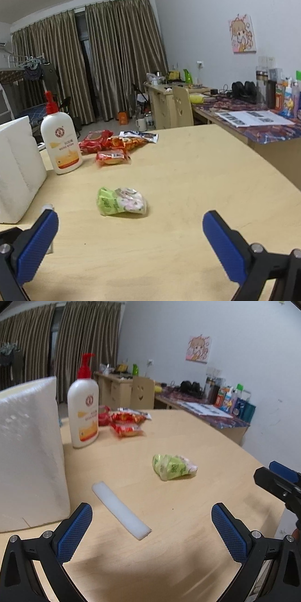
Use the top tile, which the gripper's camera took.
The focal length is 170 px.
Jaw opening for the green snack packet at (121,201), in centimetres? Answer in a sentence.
The physical width of the green snack packet at (121,201) comes out to 3.9 centimetres.
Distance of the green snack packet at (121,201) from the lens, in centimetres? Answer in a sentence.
The green snack packet at (121,201) appears at a camera distance of 24.2 centimetres.
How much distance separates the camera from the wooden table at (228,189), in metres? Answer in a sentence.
The camera is separated from the wooden table at (228,189) by 0.271 metres.
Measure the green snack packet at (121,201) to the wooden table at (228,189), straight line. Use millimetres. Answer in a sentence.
The segment joining the green snack packet at (121,201) and the wooden table at (228,189) has a length of 190 millimetres.
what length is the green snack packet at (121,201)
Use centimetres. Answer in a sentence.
The longest side of the green snack packet at (121,201) is approximately 7.4 centimetres.
